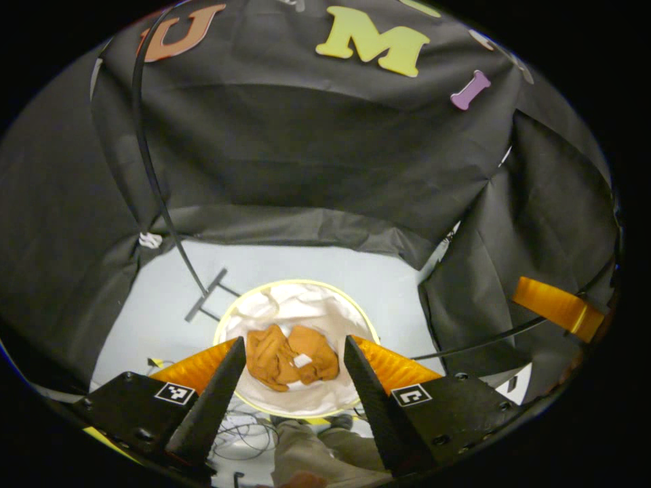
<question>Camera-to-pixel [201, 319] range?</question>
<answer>31.4 inches</answer>
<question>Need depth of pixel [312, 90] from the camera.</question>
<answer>18.5 inches</answer>
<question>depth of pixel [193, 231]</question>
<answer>38.3 inches</answer>
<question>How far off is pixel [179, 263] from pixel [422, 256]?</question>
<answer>53.3 inches</answer>
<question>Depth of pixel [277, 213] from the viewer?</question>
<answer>36.6 inches</answer>
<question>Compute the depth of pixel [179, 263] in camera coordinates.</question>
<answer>38.2 inches</answer>
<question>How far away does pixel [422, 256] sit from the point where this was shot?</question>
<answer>46.1 inches</answer>
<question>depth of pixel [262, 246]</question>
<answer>44.7 inches</answer>
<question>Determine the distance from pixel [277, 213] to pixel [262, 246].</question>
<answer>11.8 inches</answer>
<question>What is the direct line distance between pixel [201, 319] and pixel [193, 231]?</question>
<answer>20.1 inches</answer>
